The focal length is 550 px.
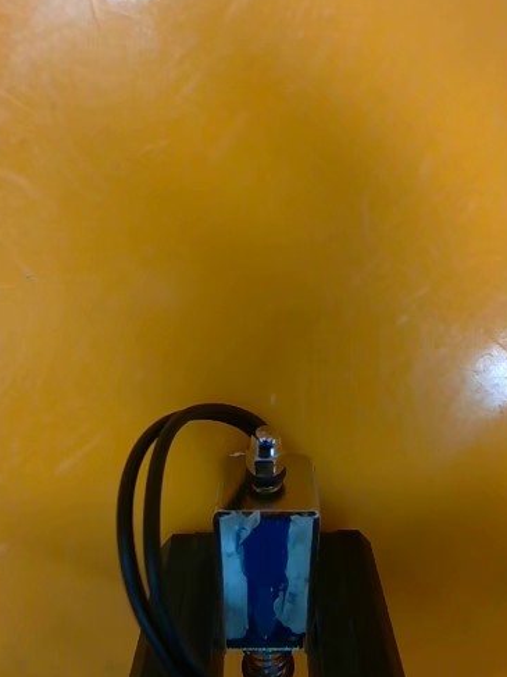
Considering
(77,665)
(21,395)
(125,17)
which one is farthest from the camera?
(77,665)

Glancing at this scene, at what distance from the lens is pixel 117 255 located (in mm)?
79

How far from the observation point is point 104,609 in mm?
110

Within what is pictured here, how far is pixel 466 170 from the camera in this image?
7.8 centimetres

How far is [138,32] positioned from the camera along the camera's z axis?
67mm

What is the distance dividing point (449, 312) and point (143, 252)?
4.9cm

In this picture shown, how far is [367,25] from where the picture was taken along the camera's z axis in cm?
6.8

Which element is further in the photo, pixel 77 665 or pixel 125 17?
pixel 77 665

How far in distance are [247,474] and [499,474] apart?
0.05 meters

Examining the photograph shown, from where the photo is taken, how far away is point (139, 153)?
7.3 centimetres

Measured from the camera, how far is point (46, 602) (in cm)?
10.8

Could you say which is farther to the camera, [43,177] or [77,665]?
[77,665]

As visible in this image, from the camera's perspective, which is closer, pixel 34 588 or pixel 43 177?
pixel 43 177

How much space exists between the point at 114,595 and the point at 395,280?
7.9cm

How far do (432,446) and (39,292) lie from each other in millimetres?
71

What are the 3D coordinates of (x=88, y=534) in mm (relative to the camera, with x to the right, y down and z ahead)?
(-29, 35, 101)

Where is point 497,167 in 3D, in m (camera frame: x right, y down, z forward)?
(0.036, -0.025, 0.078)

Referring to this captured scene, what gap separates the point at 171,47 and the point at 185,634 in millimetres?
81

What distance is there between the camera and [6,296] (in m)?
0.08

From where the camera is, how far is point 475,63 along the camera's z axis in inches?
2.81

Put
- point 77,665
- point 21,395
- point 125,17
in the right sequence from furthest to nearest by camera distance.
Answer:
point 77,665, point 21,395, point 125,17

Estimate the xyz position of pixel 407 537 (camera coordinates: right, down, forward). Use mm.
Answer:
(30, 38, 108)
